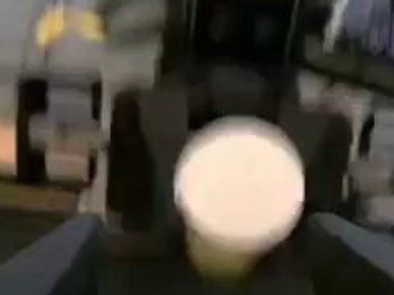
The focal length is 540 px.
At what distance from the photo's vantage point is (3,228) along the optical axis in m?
0.555

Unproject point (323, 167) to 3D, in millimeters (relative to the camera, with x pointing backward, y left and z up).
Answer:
(-211, -48, -8)

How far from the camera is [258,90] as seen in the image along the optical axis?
23.1cm

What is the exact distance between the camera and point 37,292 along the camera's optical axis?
6.9cm

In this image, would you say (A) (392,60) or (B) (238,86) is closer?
(B) (238,86)

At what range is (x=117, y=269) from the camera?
1.784ft

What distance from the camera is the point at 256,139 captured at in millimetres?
116

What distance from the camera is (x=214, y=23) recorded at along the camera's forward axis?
9.07 inches

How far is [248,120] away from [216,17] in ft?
0.151

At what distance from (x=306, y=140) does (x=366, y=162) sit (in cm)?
3.9

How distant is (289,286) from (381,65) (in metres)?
0.489

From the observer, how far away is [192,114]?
0.741ft

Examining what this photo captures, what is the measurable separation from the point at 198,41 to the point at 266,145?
131 millimetres

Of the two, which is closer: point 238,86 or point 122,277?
point 238,86

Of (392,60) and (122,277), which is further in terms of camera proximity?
(392,60)

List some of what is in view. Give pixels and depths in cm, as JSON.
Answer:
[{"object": "cap", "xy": [236, 182], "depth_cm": 11.3}]

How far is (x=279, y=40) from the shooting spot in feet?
0.778

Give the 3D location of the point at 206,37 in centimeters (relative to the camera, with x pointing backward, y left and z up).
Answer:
(-23.5, -0.4, 4.8)
